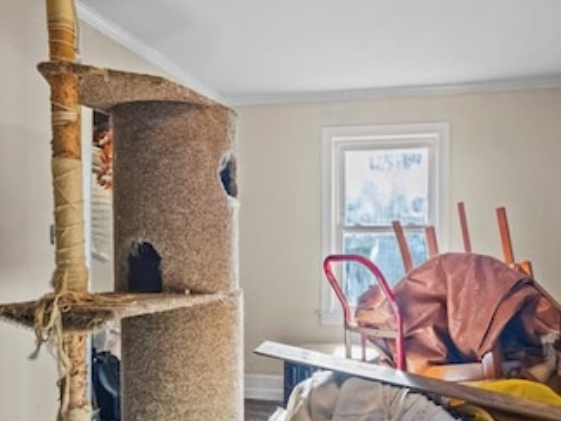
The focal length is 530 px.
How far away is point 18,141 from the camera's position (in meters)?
2.41

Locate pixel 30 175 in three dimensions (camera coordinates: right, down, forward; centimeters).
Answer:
(-105, -14, 247)

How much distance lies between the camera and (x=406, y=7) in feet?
8.42

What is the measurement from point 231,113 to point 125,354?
1147mm

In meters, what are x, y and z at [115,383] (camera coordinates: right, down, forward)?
(-0.93, 1.00, 3.14)

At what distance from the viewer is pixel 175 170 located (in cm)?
233

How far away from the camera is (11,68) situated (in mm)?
2396

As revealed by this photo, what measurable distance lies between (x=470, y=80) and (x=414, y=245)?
1.18 meters

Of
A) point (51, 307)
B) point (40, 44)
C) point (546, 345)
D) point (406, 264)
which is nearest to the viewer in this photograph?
point (51, 307)

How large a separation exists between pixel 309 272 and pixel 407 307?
157 centimetres

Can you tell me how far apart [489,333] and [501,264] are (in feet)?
1.05

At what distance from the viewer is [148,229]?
2351 millimetres

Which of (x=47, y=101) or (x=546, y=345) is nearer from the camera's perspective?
(x=546, y=345)

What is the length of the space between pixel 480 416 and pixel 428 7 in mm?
2002

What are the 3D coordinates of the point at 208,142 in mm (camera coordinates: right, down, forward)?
(-292, -279, 2367)

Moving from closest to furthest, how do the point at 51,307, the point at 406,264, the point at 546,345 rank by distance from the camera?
the point at 51,307 → the point at 546,345 → the point at 406,264

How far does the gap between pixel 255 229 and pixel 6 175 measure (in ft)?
6.66

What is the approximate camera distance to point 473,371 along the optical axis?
2.15m

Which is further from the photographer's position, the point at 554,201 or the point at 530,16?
the point at 554,201

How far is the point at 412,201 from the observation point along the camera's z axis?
3.78 metres

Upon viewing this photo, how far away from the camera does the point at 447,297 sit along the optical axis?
2336mm

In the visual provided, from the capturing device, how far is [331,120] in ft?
13.1

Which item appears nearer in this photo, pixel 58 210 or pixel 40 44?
pixel 58 210
